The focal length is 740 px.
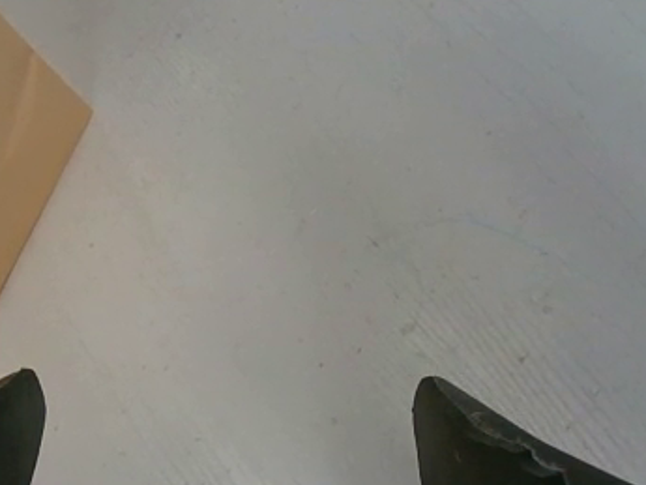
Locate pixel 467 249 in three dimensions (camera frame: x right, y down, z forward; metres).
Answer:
(0.060, 0.004, 0.315)

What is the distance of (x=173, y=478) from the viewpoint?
0.306m

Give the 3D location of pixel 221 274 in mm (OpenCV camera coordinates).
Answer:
(-46, 15, 328)

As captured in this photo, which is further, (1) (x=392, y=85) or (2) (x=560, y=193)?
(1) (x=392, y=85)

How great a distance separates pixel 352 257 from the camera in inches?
12.65

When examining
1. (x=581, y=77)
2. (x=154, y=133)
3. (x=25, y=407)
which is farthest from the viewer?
(x=154, y=133)

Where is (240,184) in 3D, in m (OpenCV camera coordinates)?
(-0.038, -0.026, 0.338)

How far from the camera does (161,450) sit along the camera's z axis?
1.017 ft

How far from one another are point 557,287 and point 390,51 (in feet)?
0.422

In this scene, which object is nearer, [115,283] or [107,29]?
[115,283]

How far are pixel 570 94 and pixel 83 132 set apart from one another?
224 millimetres

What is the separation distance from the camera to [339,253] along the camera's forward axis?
323 mm

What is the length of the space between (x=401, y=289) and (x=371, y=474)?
78mm

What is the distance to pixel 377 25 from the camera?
349mm

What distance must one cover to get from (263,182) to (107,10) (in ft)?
0.416

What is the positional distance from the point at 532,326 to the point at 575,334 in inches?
0.65

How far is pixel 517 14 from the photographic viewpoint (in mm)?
340

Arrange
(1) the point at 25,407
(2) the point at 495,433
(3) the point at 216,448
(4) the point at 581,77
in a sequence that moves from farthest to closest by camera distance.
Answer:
(4) the point at 581,77 > (3) the point at 216,448 > (1) the point at 25,407 > (2) the point at 495,433

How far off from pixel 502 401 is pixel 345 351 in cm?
6.7

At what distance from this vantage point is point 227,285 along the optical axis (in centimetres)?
32.6

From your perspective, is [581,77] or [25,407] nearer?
[25,407]

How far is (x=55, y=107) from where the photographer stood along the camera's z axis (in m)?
0.330

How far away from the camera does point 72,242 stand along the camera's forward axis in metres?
0.343
